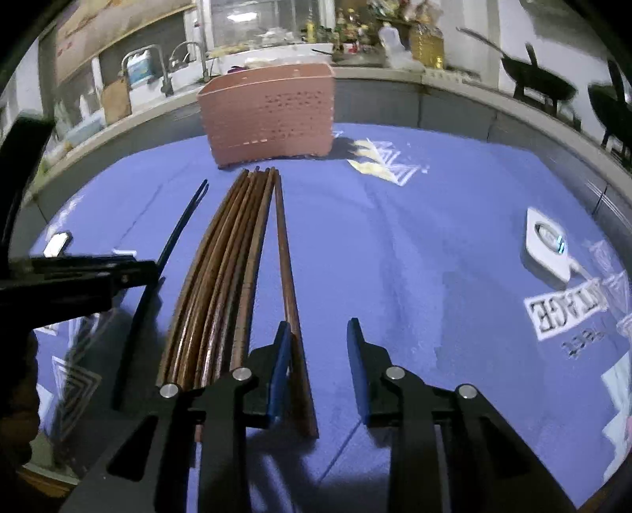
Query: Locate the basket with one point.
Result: (269, 114)
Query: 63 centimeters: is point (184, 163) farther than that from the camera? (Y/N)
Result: N
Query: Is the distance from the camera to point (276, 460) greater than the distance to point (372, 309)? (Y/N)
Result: N
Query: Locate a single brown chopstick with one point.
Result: (288, 288)
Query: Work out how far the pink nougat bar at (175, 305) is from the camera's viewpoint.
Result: I can't see the pink nougat bar here.
